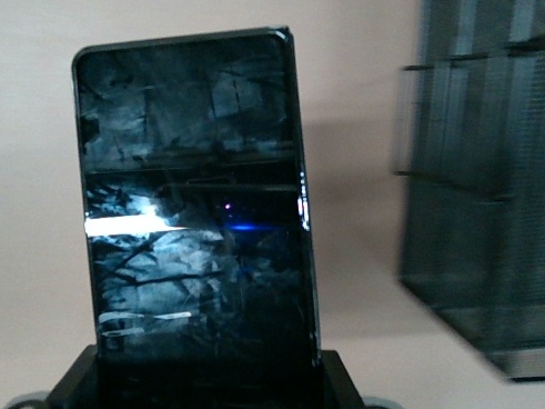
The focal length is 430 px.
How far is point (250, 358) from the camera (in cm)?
14.2
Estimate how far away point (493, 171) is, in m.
0.265
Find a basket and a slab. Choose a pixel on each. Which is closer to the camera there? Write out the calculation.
Basket: pixel (508, 162), depth ≈ 25.1 cm
Slab: pixel (192, 219), depth ≈ 14.1 cm
Compare the depths: 14.1 < 25.1
Closer to the camera: slab
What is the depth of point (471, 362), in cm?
42.7
